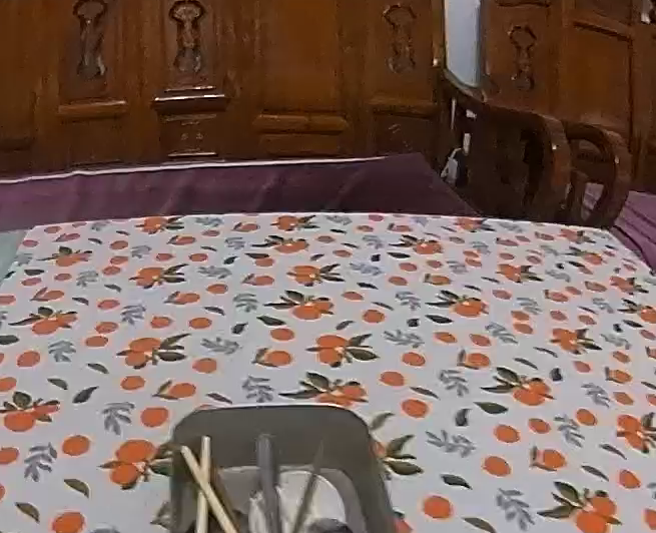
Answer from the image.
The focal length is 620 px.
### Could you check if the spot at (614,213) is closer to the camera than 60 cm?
No.

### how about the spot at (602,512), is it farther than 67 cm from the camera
No.

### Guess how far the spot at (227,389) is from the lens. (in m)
I'd estimate 0.477 m.

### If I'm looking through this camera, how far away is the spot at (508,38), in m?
Maybe 1.461 m.

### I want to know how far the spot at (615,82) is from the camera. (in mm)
The camera is 1523 mm from the spot at (615,82).

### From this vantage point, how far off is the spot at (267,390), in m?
About 0.481 m.

